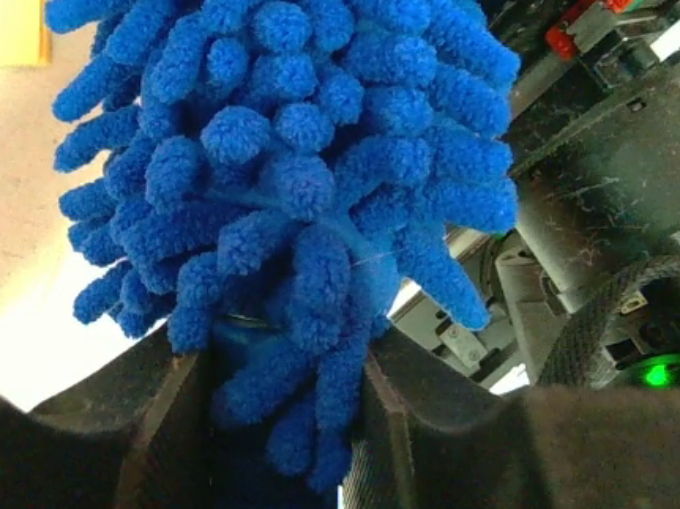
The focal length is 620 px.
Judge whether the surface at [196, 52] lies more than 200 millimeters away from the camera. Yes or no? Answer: No
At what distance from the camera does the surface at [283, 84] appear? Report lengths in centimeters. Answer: The surface at [283, 84] is at a depth of 9.5 centimeters.
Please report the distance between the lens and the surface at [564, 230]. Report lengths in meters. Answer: The estimated depth of the surface at [564, 230] from the camera is 0.169 meters.
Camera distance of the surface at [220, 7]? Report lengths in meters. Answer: The camera is separated from the surface at [220, 7] by 0.094 meters.
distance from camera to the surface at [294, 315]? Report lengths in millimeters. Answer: The surface at [294, 315] is at a depth of 100 millimeters.
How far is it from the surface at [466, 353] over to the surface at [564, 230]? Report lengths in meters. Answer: The surface at [466, 353] and the surface at [564, 230] are 0.228 meters apart.
